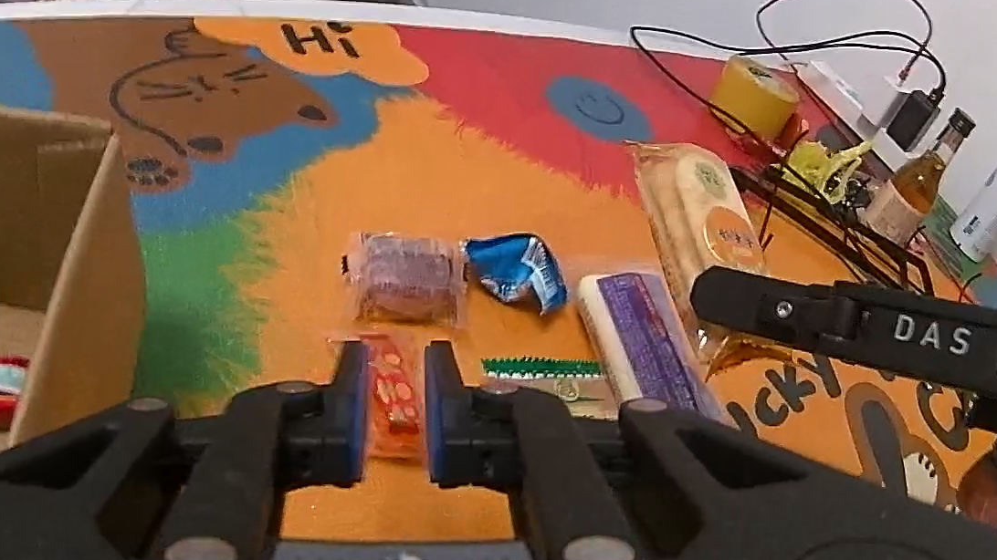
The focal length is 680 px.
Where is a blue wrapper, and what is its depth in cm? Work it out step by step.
Position in the image: (518, 271)
Edges: (510, 235), (519, 304)
Apparent span = sqrt((519 - 510)**2 + (304 - 235)**2) = 70 px
Physical span ~ 3.4 cm
Distance from the camera = focal length * physical span / apparent span = 680 * 3.4 / 70 = 33.0 cm
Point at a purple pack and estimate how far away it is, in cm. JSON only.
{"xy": [650, 348], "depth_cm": 29.3}
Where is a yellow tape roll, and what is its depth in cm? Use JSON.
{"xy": [760, 98], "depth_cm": 55.1}
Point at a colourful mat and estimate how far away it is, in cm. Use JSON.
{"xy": [262, 152], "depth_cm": 37.1}
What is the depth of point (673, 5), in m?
1.162
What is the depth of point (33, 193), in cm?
20.6
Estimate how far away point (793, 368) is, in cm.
35.6
